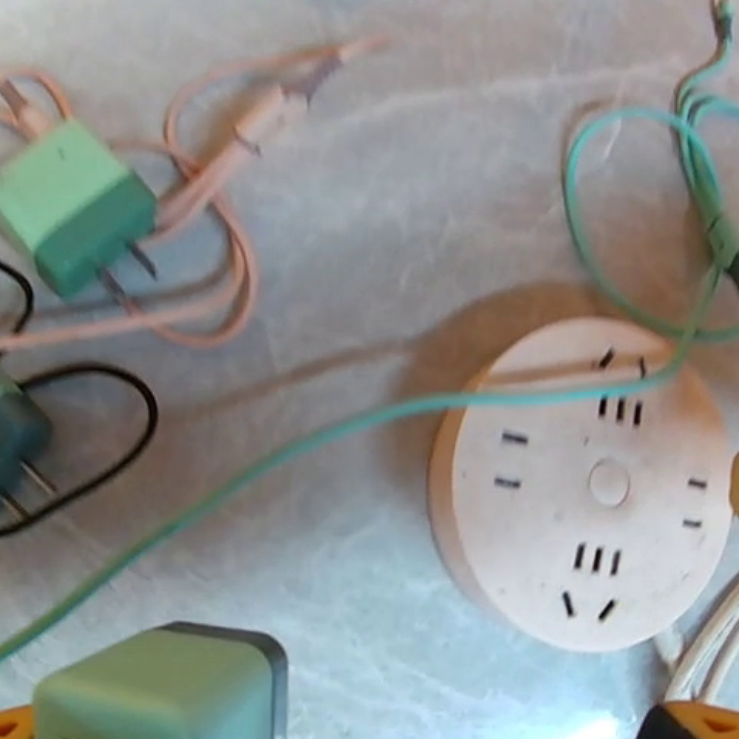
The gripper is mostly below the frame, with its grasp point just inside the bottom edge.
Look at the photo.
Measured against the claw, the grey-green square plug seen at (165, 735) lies left.
